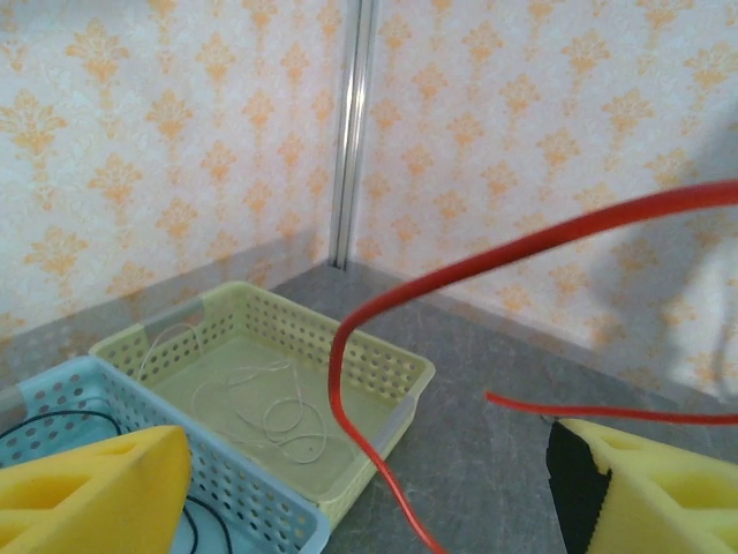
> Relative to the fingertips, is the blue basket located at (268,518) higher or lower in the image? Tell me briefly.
The blue basket located at (268,518) is lower in the image.
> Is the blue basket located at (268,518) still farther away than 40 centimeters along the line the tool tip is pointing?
no
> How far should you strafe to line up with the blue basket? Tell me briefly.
From here, 7.7 centimeters to the left.
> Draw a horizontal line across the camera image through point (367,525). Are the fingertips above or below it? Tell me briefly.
The fingertips appear above point (367,525) in the camera image.
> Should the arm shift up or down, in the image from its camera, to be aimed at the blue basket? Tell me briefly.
Needs to go down.
